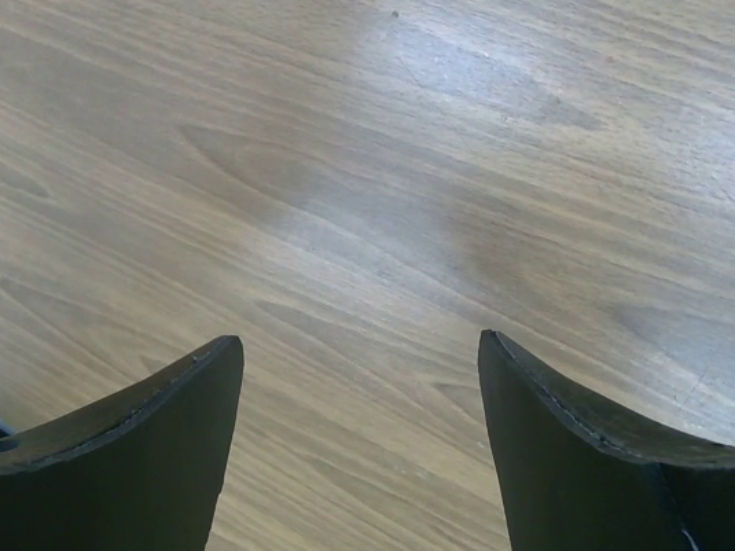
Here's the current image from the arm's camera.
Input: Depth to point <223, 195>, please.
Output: 27.2 cm.
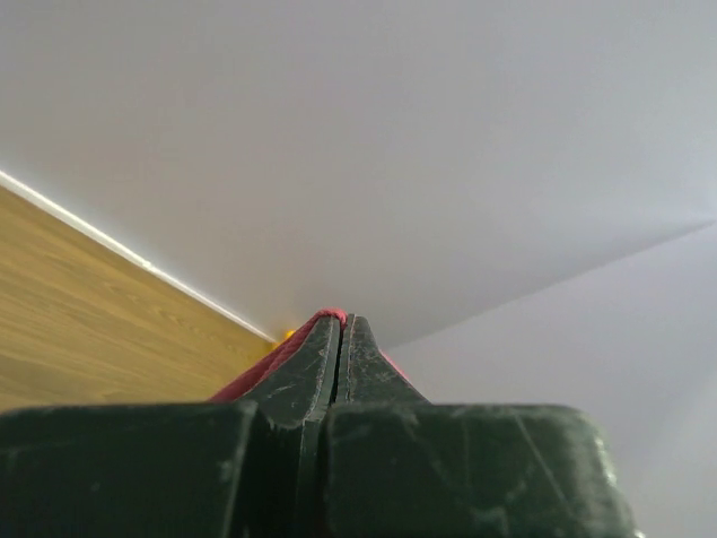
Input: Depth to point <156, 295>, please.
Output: 76.7 cm.
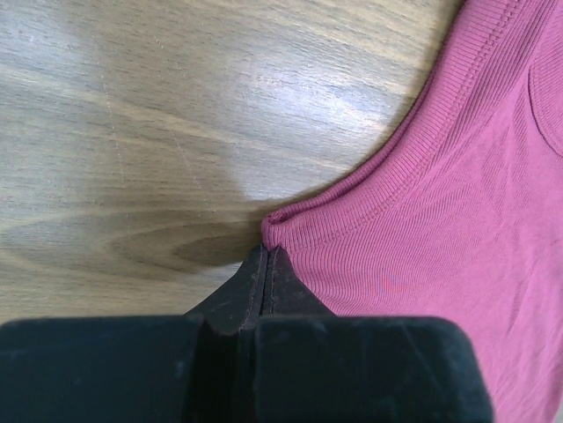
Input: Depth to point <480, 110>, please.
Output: 15.5 cm.
